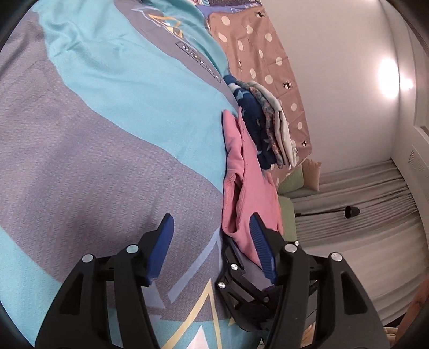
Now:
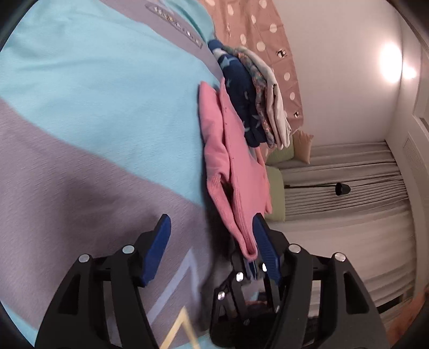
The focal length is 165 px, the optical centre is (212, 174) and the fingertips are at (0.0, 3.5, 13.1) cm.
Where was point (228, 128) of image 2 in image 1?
[245, 144]
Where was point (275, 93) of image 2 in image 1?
[281, 119]
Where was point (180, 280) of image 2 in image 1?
[208, 253]
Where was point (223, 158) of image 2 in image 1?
[239, 164]
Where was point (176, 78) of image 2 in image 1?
[206, 106]
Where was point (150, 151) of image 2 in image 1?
[192, 152]
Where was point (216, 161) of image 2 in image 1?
[234, 165]
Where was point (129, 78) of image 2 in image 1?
[175, 101]
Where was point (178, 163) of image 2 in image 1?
[211, 164]
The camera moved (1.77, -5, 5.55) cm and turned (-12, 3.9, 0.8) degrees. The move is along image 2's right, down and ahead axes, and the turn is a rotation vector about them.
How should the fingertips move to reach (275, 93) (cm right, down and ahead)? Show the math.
Match in image 1: (281, 119)
Lens distortion: too large to triangulate
Depth ≈ 25.5 cm
Right of the camera ≈ 11.4 cm
Down from the camera ≈ -14.4 cm
From the fingertips = (right, down, depth) - fingertips = (11.4, -14.4, 25.5) - (0.0, 3.5, 13.1) = (11.4, -17.9, 12.4) cm
Would closing now pinch that exact spot? no
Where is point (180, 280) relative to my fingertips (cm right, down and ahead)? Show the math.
Match in image 1: (208, 253)
Lens distortion: too large to triangulate
Depth ≈ 13.6 cm
Right of the camera ≈ -3.1 cm
Down from the camera ≈ 10.4 cm
From the fingertips = (right, down, depth) - fingertips = (-3.1, 10.4, 13.6) - (0.0, 3.5, 13.1) = (-3.1, 6.9, 0.5) cm
Would closing now pinch that exact spot? no
